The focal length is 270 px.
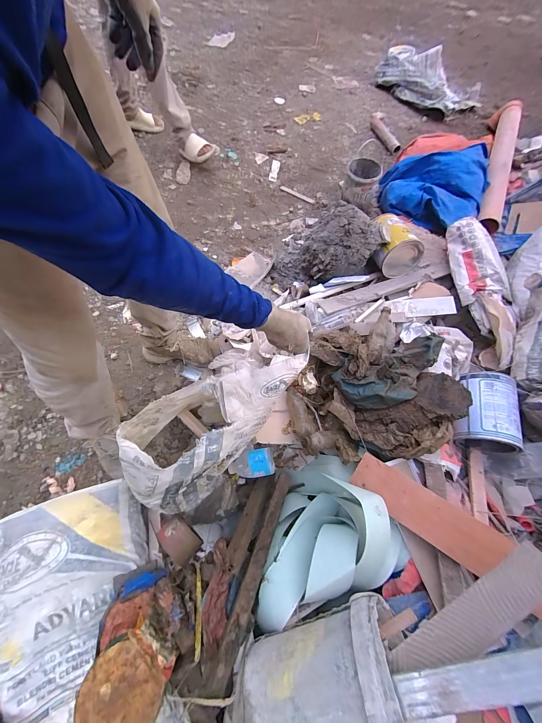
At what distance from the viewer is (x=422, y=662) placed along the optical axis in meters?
0.461

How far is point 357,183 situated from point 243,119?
3.269 ft

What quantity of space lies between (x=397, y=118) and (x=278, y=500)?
8.331ft

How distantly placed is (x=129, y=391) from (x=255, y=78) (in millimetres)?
2345

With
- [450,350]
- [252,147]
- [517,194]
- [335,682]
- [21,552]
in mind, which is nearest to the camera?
[335,682]

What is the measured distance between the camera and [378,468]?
2.429ft

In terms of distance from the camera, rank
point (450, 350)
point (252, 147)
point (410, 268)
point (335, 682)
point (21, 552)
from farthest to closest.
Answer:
point (252, 147)
point (410, 268)
point (450, 350)
point (21, 552)
point (335, 682)

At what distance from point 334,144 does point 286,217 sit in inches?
28.77

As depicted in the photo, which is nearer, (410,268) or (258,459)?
(258,459)

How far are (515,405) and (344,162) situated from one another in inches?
64.18

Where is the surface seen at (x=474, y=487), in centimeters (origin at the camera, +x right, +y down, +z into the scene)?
(58.5, 36.4, 78.3)

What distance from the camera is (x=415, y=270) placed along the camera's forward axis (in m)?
1.151

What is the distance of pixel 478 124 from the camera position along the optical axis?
190.5cm

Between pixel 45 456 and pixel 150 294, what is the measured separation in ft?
3.022

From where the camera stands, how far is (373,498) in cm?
65.8

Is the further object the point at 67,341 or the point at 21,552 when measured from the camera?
the point at 21,552

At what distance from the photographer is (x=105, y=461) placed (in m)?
0.849

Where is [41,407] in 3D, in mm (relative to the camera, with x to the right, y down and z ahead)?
(-825, 166, 980)

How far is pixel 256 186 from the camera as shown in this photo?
153.4 cm

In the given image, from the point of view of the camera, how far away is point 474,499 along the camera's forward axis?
0.765 m

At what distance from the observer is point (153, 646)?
0.583 meters

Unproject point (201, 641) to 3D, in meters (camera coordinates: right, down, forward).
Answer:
(-0.156, 0.623, 0.607)

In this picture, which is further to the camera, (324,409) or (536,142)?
(536,142)
